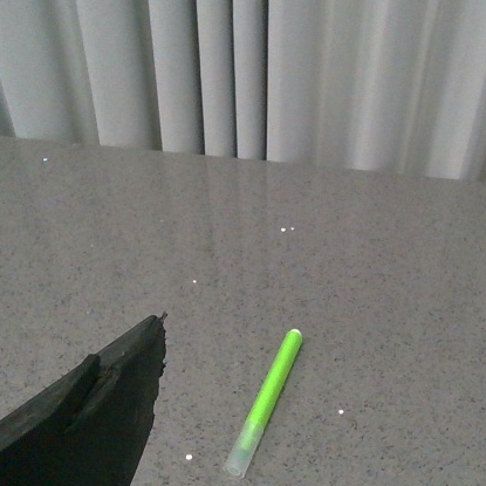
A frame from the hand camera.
Depth-wise, along the approach, the green marker near (259, 416) lies in front of the fingers by 5.9 inches.
In its own frame, the gripper should go toward the green marker near (259, 416) by 1.8 inches left and 8.3 inches down.
